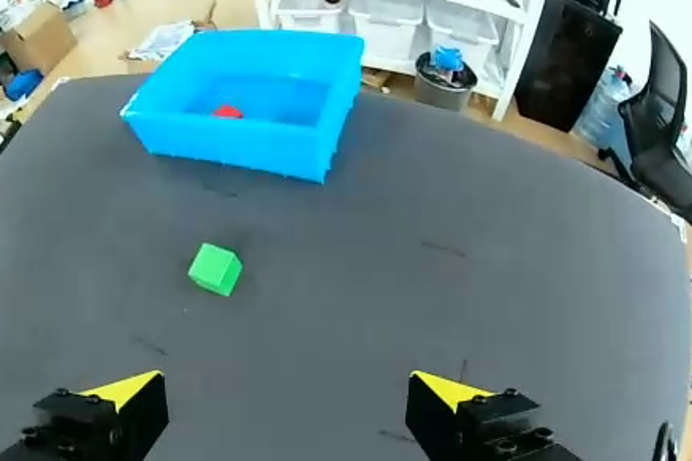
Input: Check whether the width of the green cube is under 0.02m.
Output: No.
